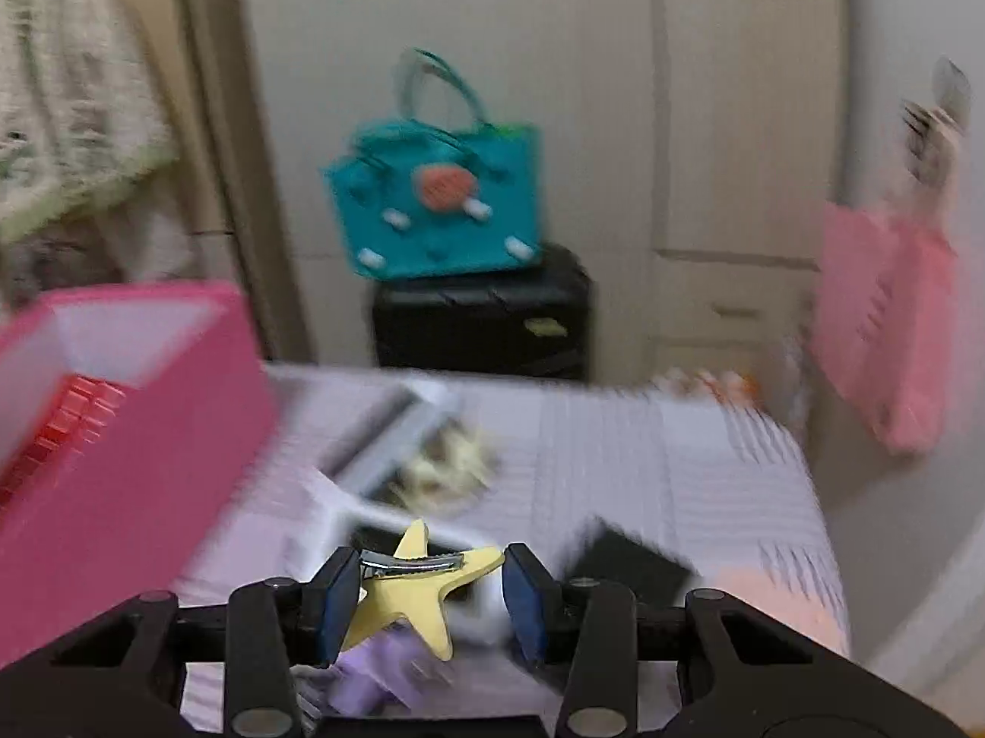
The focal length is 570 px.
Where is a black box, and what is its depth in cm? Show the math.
Position in the image: (517, 323)
Opposite edges: (373, 299), (591, 315)
Apparent span = √((591 − 373)² + (315 − 299)²) = 219 px
Actual span ≈ 33.1 cm
Distance = focal length × actual span ÷ apparent span = 570 × 33.1 ÷ 219 = 86.2 cm
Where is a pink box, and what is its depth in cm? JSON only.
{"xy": [108, 525], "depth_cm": 21.0}
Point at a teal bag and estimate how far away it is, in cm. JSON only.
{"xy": [429, 199], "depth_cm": 74.8}
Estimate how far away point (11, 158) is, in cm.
68.4
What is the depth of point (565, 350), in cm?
84.6
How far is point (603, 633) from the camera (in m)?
0.078
